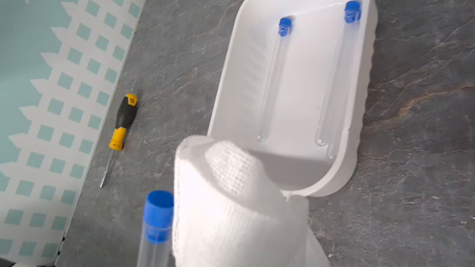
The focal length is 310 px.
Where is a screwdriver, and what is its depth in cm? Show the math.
Position in the image: (126, 112)
Edges: (101, 179), (133, 95)
Span in the image = √((133 - 101)² + (179 - 95)²) = 90 px
Real span ≈ 17.8 cm
Distance from the camera = focal length · real span / span in the image = 310 · 17.8 / 90 = 61.3 cm
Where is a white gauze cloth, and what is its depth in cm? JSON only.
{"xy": [239, 227], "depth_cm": 7.1}
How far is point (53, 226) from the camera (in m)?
0.732
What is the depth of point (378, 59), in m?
0.332
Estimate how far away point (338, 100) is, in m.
0.337
